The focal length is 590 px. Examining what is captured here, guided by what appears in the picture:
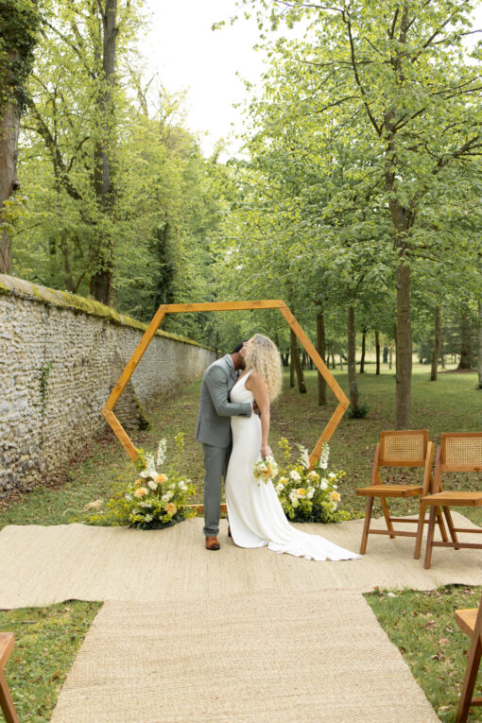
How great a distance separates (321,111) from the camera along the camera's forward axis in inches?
392

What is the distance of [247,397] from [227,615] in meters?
2.06

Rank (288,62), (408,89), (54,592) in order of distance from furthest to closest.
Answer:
(288,62) → (408,89) → (54,592)

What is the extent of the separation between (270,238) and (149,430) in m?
5.51

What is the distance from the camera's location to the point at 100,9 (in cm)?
1747

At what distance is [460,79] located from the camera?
8867mm

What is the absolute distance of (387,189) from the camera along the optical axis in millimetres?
9594

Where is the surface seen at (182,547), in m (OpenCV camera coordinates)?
(-0.54, 1.71, 5.39)

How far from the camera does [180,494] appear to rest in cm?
614

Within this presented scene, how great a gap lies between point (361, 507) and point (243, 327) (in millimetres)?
20475

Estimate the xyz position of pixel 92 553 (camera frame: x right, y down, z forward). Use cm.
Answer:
(-132, 170, 520)

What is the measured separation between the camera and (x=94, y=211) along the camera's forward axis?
1703 cm

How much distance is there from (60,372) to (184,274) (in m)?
17.0

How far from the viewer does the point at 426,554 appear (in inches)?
187

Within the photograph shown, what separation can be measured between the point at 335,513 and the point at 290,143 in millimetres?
8211

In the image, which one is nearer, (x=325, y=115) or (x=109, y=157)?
(x=325, y=115)

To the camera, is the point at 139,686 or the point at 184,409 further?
the point at 184,409

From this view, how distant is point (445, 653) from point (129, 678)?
178 cm

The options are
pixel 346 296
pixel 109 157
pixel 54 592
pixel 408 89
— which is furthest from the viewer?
pixel 109 157

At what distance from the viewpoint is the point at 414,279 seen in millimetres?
12406

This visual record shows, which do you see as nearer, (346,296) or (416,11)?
(416,11)

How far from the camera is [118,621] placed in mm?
3812

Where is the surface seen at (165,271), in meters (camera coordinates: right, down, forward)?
(-3.36, -4.02, 26.23)
